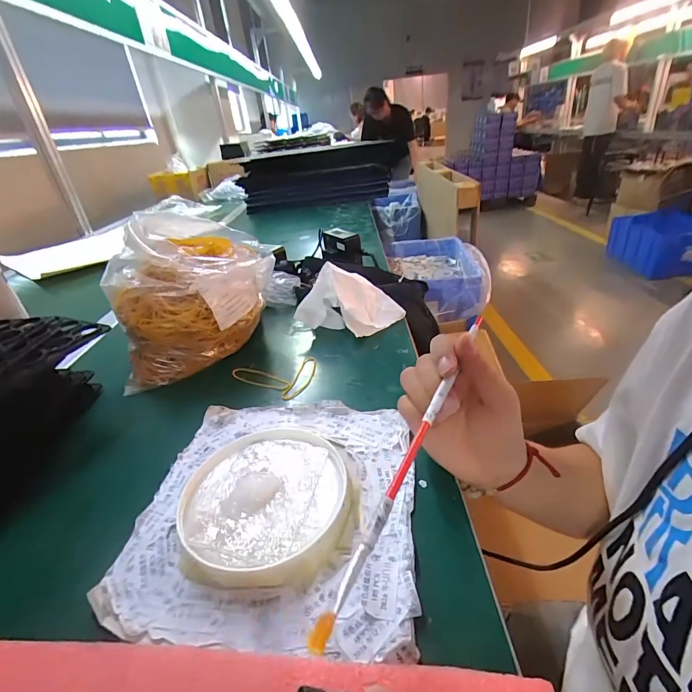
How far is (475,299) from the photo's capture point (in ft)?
4.537

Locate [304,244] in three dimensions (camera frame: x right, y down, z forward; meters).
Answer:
(-0.101, -0.250, 0.937)

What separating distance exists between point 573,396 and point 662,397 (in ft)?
2.035

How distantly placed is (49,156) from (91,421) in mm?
1155

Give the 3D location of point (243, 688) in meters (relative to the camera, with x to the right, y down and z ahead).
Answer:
(-0.049, 0.165, 0.184)

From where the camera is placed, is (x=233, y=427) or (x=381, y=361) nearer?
(x=233, y=427)

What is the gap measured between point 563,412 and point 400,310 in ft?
1.896

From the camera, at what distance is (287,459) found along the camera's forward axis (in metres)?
0.304

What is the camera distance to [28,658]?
0.661ft

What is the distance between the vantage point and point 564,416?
2.865 feet

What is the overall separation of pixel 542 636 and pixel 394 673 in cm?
34.0

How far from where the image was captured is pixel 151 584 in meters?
0.240

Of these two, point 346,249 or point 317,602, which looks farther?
point 346,249

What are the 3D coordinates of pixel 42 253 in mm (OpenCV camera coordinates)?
(-823, -251, 1034)

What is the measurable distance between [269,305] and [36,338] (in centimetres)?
28.5

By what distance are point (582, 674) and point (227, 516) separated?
0.351 m

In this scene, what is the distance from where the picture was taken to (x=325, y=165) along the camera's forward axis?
1.236 m

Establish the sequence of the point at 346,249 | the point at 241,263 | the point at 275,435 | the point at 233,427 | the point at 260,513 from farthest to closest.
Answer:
the point at 346,249 → the point at 241,263 → the point at 233,427 → the point at 275,435 → the point at 260,513

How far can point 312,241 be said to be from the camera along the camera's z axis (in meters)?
0.947

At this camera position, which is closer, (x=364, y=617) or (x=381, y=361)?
(x=364, y=617)

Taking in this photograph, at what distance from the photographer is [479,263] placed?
1447 millimetres

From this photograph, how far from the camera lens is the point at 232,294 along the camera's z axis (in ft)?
1.420

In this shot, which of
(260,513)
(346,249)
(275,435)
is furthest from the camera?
(346,249)
